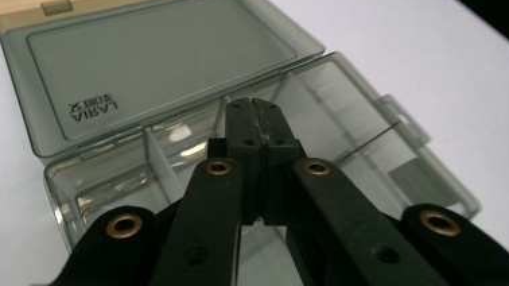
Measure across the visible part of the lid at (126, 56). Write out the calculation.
True span ≈ 20.4 cm
Edge pixels: (16, 90), (279, 11)
Span in the image = √((279 − 16)² + (90 − 11)²) = 275 px
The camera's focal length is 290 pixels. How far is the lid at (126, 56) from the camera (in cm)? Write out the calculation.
Distance = focal length × true span ÷ span in the image = 290 × 20.4 ÷ 275 = 21.5 cm
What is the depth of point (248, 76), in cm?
21.6
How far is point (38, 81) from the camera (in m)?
0.183
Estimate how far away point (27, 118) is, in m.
0.164
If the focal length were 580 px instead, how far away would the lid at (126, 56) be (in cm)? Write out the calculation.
Distance = focal length × true span ÷ span in the image = 580 × 20.4 ÷ 275 = 43.0 cm
